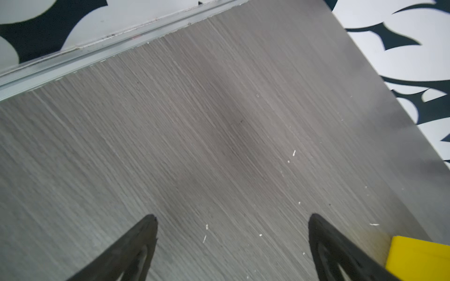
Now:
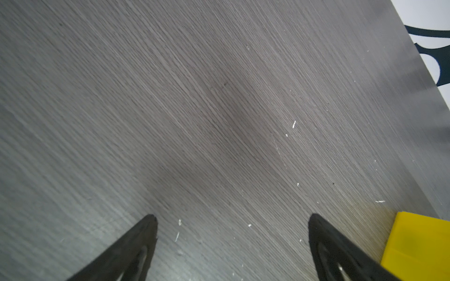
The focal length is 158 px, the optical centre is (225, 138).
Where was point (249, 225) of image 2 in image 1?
[260, 235]
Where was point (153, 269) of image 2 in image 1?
[185, 265]
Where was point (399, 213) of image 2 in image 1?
[394, 237]
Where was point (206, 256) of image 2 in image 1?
[226, 258]
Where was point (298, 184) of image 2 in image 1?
[299, 202]
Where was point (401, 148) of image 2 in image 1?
[389, 177]
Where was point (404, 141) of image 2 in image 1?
[392, 171]
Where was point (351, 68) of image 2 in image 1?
[338, 110]
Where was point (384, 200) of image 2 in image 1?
[378, 223]
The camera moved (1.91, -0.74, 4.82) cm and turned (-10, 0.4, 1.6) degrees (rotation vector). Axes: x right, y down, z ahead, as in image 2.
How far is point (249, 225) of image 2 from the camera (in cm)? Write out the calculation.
Match in image 1: (260, 235)
Lens distortion: small, but non-square pixels can throw off triangulation
Depth by eye ≈ 15.2 cm
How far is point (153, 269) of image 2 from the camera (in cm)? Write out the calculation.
Match in image 1: (185, 265)
Lens distortion: small, but non-square pixels can throw off triangulation
Depth by eye ≈ 12.0 cm
